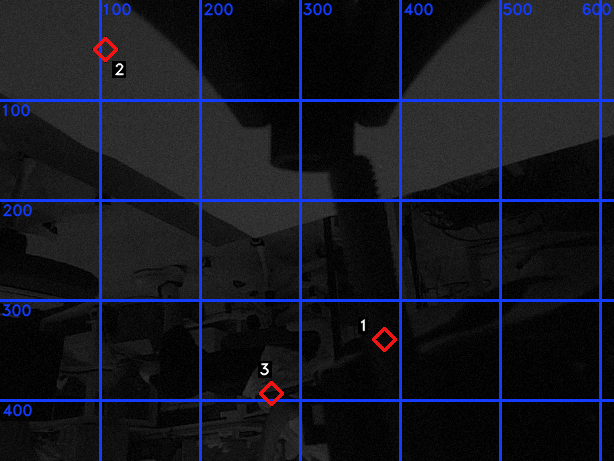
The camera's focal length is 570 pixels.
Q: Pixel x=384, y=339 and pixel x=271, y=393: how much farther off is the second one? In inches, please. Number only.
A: 90.9
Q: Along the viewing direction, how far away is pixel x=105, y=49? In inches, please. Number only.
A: 19.3
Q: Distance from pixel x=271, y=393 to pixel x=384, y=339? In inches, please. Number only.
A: 94.9
